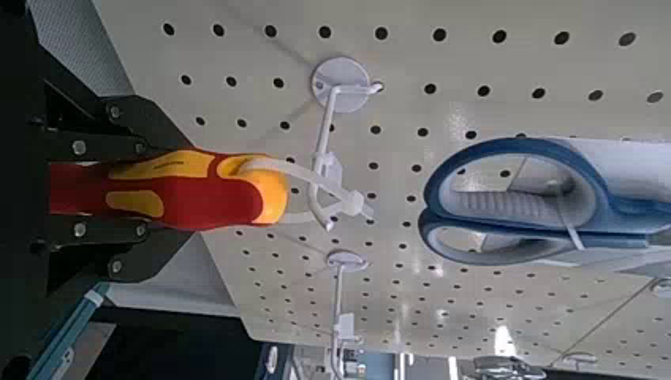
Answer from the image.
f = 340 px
(1) distance from camera to pixel <170, 72>?
Solution: about 203 mm
(2) Range to pixel <567, 57>?
Solution: about 170 mm
(3) Along the viewing direction, how far away is pixel <212, 279>?
Solution: about 448 mm
(4) Is the gap between the camera and pixel <113, 293> smaller than 200 mm? True or false?
Solution: false
(5) Of pixel <636, 19> and pixel <393, 317>, which is a longer way from the camera?
Solution: pixel <393, 317>
(6) Can you tell how far pixel <242, 32> is from the camera?
Solution: about 181 mm
(7) What is the direct line distance between pixel <242, 32> and pixel <212, 279>?
Solution: about 351 mm
(8) Estimate the distance that separates pixel <393, 317> and pixel <113, 293>.
Solution: about 430 mm
